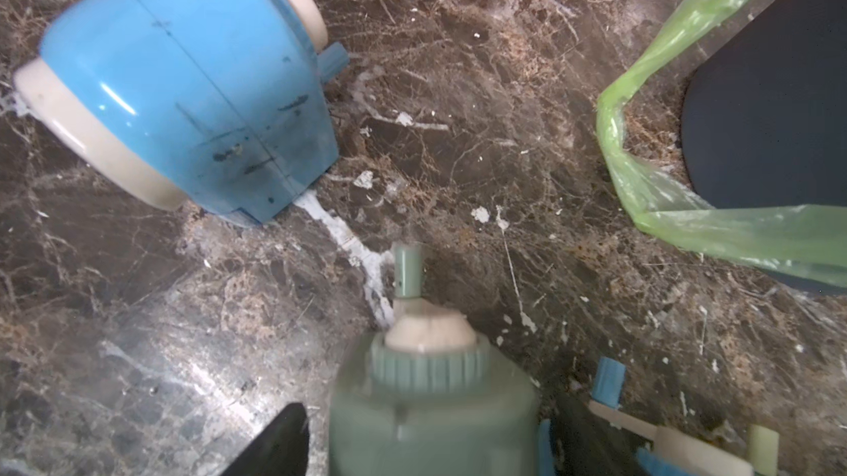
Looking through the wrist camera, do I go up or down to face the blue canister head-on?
up
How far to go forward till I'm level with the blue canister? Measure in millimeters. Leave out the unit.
33
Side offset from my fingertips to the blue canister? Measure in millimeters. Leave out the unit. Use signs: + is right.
-69
